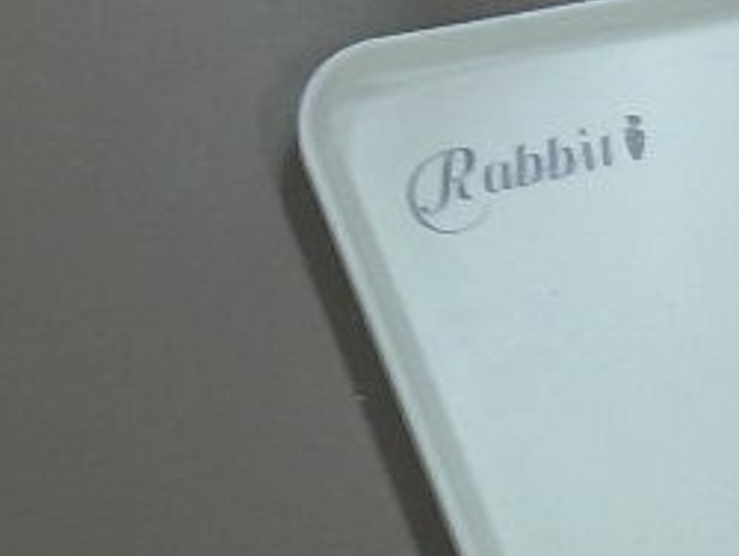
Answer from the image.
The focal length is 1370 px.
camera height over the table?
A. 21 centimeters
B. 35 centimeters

B

